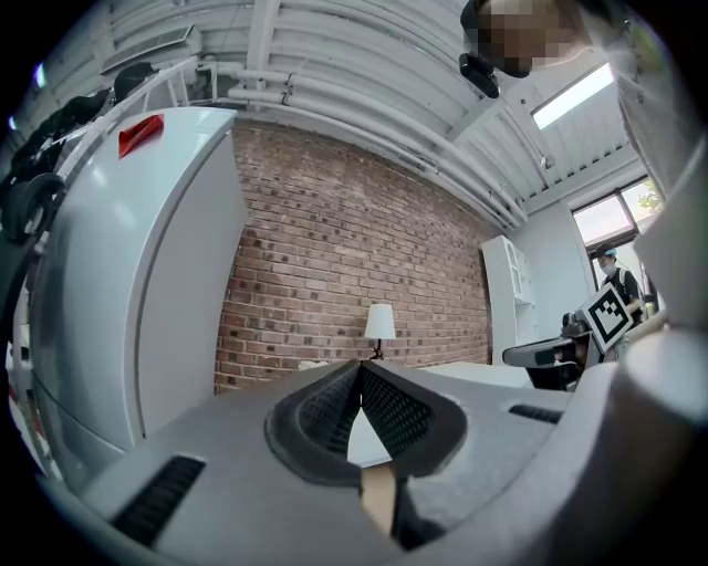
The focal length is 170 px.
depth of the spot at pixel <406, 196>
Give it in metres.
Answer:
1.317
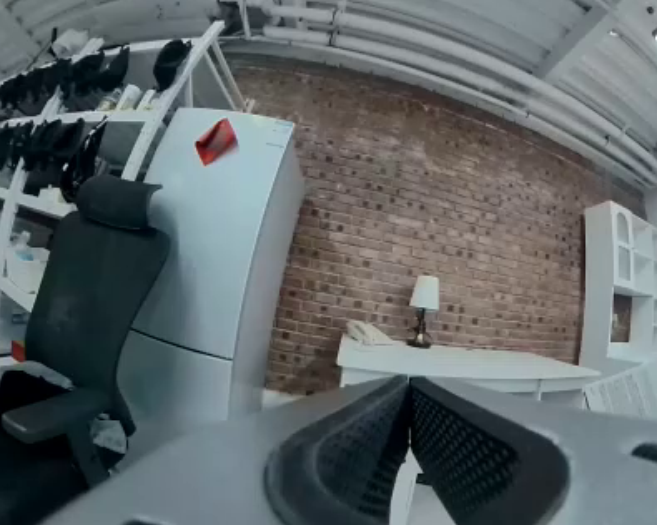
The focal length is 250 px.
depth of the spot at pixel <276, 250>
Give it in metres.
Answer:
1.113
